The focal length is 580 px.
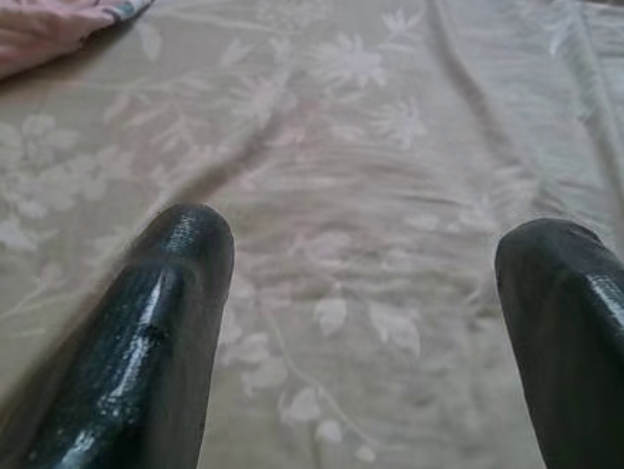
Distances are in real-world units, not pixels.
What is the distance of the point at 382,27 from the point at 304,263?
1.076ft

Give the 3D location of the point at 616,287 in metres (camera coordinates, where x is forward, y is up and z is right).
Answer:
(0.071, -0.007, 0.038)

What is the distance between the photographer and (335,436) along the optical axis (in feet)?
1.026

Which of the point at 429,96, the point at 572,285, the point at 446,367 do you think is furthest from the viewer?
the point at 429,96

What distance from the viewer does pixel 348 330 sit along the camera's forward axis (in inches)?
14.05

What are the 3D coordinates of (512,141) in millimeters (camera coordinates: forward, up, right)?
(480, 78, 169)

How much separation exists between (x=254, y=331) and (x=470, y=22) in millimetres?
440

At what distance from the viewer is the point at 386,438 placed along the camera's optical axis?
0.313 metres

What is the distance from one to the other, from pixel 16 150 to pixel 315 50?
28.9 cm

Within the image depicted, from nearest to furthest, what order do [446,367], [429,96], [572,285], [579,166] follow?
[572,285] → [446,367] → [579,166] → [429,96]

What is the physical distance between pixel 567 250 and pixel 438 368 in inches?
10.66

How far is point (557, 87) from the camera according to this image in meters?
0.535

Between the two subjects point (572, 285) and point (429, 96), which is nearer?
point (572, 285)

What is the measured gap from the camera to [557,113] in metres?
0.508

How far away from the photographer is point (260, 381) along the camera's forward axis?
0.334 m

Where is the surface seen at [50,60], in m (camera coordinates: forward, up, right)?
(0.527, 0.161, -0.243)

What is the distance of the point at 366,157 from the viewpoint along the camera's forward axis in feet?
1.522

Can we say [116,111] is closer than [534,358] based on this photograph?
No

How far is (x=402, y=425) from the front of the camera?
0.318 m

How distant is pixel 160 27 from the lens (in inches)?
23.04

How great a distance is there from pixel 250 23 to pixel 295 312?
0.362 metres

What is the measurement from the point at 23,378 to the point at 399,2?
0.531 m

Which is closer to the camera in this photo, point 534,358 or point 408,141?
point 534,358
